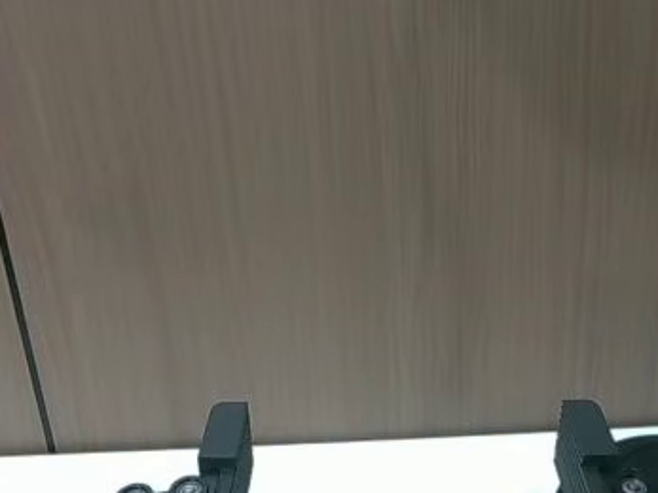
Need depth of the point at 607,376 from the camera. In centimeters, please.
approximately 45.2 centimeters
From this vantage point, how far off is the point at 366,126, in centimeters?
approximately 40.5 centimeters
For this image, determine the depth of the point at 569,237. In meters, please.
approximately 0.421 meters
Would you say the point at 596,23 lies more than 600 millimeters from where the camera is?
no
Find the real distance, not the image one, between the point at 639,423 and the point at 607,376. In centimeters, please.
approximately 4.3 centimeters
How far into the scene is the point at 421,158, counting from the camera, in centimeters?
approximately 40.9 centimeters
